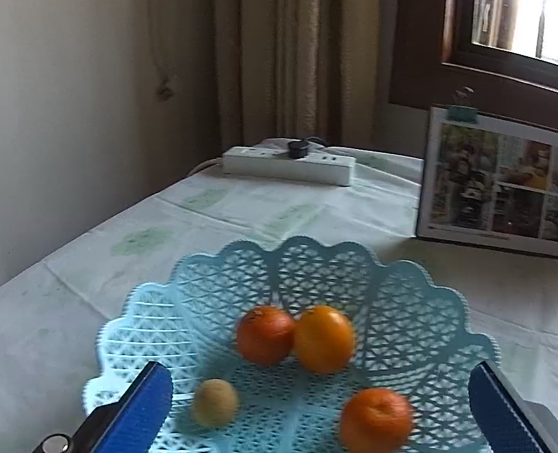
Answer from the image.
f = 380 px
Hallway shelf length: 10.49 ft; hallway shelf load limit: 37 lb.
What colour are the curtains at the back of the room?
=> The curtains are brownish tan.
How far is the power strip at <288, 161> from me, looking through this camera? Use a full sentence.
=> The distance from the camera to the power strip at <288, 161> is 51.4 cm.
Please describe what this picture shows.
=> A gripper is over a scalloped, openwork light blue basket holding orange fruits and a small tan round item, on a cloth-covered table with a power strip and a picture display behind it.
What's the straight distance from the point at <151, 354> over to the power strip at <288, 161>? Use a full sentence.
=> The 3D distance between the point at <151, 354> and the power strip at <288, 161> comes to 35.8 cm.
How far is the point at <125, 170> from where the picture was taken? Use a full sentence.
=> The point at <125, 170> sits 74.6 cm from the camera.
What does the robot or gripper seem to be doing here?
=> It seems to be reaching toward a basket to pick up or place fruit.
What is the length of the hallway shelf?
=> 10.49 ft
Determine whether the point at <331, 329> is positioned at a distance of less than 10 cm from the camera.
=> No.
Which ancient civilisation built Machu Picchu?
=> Machu Picchu was built by the Inca in the 15th century.
